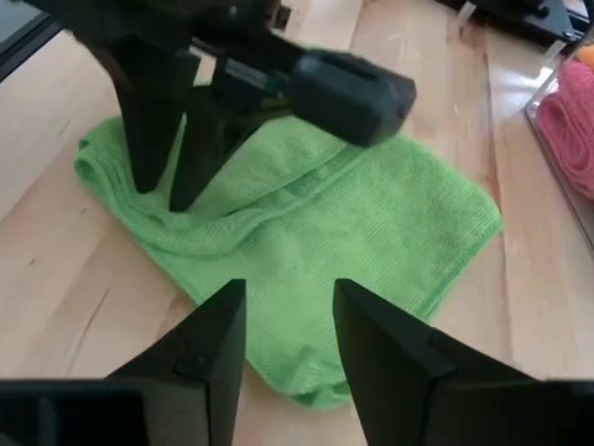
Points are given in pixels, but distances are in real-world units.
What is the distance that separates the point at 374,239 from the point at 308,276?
0.05m

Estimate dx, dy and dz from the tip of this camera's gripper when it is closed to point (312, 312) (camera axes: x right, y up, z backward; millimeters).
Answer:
(8, -26, -94)

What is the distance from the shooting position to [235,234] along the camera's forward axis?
0.673 ft

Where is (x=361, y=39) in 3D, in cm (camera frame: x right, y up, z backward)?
(5.8, 16.6, -37.1)

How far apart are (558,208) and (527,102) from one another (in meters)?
0.13

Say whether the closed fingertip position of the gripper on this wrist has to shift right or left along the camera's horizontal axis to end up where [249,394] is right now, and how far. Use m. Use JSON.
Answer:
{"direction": "left", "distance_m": 0.021}

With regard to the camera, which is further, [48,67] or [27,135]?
[48,67]

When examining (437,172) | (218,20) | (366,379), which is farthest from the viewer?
(437,172)

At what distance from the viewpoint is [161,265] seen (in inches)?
7.43

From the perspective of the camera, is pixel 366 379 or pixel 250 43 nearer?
pixel 366 379

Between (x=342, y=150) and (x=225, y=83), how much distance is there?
126mm

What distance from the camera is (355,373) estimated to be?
92mm

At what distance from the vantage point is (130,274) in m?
0.19

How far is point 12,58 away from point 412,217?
10.65 inches

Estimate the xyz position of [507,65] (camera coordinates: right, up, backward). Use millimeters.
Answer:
(212, 159, -427)

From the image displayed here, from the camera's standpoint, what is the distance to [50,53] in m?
0.25

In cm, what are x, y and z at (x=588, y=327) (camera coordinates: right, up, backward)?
(17.9, -6.5, -26.5)

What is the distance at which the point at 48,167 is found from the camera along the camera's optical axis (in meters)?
0.20

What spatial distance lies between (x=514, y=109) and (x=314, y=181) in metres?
0.24

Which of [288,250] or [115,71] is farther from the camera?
[288,250]

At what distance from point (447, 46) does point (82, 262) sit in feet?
1.27

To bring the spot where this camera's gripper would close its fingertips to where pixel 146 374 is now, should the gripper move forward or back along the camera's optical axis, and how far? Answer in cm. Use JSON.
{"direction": "back", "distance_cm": 5.3}

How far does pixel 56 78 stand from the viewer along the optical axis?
237mm

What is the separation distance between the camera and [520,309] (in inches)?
10.05

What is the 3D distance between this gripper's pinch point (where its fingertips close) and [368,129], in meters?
0.06

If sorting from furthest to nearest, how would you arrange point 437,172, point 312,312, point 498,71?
point 498,71 > point 437,172 > point 312,312

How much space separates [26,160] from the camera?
201mm
